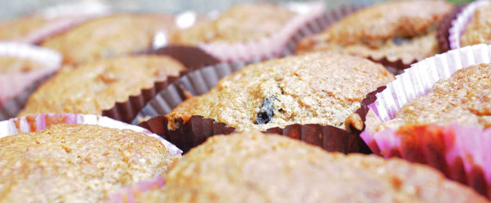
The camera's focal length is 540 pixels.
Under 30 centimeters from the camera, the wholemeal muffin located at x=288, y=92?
Yes

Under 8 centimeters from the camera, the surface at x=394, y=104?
No

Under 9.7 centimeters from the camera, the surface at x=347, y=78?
No

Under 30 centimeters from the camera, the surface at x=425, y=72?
Yes

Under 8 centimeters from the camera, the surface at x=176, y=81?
No

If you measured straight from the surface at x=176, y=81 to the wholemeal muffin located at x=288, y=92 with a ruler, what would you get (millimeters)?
Roughly 49 millimeters

